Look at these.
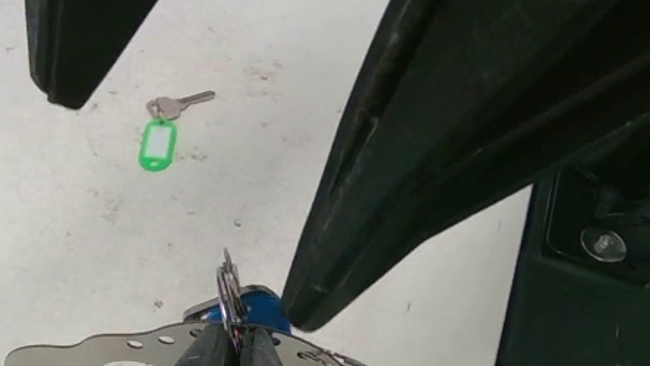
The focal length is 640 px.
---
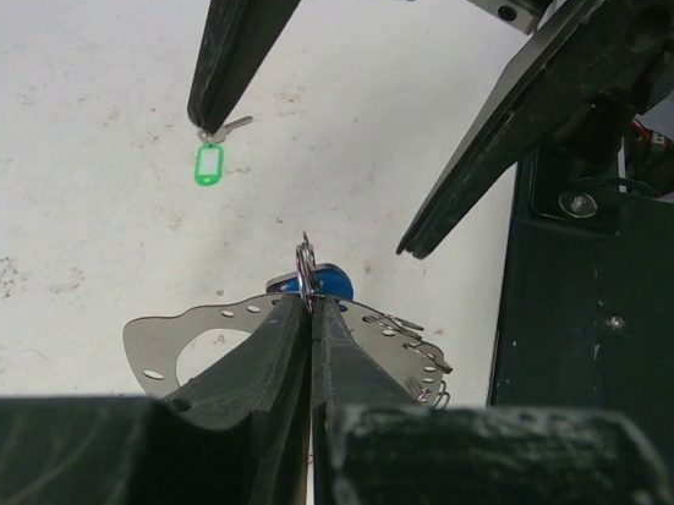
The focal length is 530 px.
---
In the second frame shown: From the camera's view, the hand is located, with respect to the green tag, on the right.
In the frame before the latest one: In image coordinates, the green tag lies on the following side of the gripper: left.
